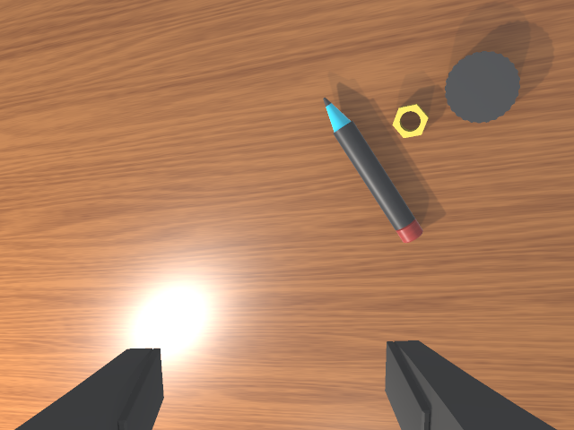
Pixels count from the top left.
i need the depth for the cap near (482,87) Somewhere near 28.0 cm.
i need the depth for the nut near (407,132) Somewhere near 30.3 cm.
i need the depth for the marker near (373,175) Somewhere near 31.2 cm.
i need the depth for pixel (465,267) Somewhere near 32.7 cm.
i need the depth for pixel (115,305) Somewhere near 43.0 cm.
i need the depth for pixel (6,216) Somewhere near 43.7 cm.
